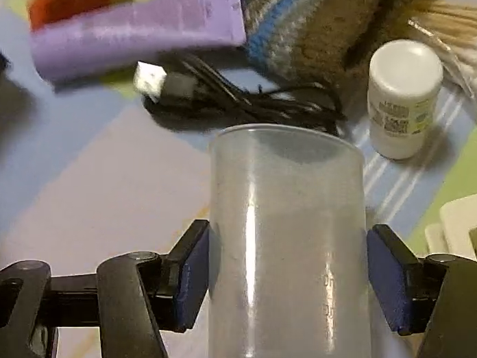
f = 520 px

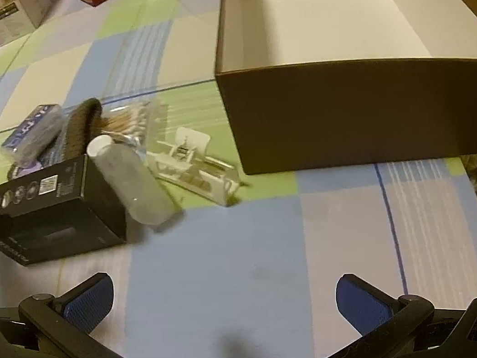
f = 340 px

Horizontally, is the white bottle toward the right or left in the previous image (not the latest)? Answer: right
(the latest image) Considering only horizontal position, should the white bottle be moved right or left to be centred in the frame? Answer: right
